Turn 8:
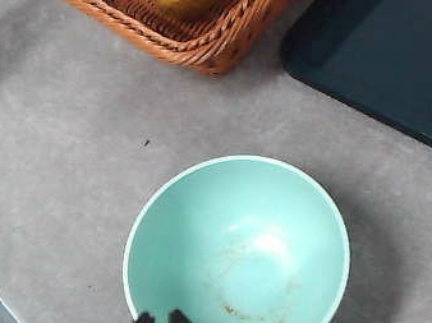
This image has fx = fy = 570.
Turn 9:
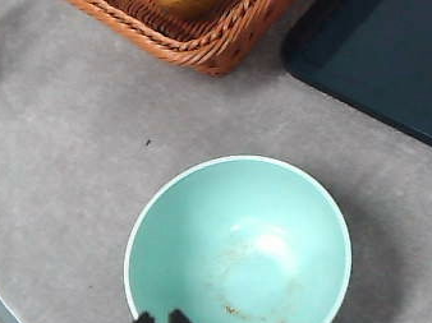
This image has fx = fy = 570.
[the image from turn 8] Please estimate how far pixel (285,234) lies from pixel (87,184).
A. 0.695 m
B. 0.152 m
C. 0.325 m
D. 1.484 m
B. 0.152 m
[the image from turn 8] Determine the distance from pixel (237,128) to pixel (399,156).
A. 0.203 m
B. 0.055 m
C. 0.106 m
C. 0.106 m
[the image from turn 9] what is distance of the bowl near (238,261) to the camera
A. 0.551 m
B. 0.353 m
B. 0.353 m
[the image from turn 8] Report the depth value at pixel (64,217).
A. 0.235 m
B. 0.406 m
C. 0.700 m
B. 0.406 m
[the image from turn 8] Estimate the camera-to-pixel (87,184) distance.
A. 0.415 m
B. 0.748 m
A. 0.415 m
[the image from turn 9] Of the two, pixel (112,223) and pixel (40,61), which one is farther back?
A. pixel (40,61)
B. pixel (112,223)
A. pixel (40,61)
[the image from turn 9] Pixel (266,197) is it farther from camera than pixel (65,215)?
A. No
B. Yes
A. No
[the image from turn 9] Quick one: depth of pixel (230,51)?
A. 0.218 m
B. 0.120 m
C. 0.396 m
C. 0.396 m
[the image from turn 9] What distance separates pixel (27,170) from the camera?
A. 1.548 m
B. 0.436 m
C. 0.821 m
B. 0.436 m
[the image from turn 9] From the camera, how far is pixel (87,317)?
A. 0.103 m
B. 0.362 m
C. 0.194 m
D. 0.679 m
B. 0.362 m
